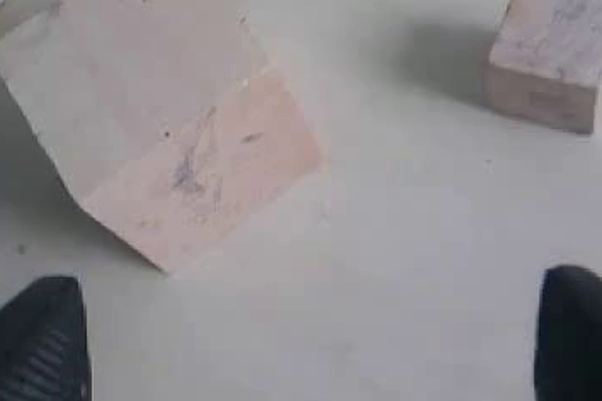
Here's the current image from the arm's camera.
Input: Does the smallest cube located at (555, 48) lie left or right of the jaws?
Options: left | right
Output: right
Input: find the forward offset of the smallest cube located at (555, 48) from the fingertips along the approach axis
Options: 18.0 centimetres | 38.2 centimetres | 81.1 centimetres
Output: 18.0 centimetres
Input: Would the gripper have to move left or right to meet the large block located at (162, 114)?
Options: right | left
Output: left
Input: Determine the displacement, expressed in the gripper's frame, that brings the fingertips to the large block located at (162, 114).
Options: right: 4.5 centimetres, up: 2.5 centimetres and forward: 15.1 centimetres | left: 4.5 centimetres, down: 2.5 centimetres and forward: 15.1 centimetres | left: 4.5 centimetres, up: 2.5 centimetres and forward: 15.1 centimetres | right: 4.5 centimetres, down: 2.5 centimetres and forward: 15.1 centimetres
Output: left: 4.5 centimetres, down: 2.5 centimetres and forward: 15.1 centimetres
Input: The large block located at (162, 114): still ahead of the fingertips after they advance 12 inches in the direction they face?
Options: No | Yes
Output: No
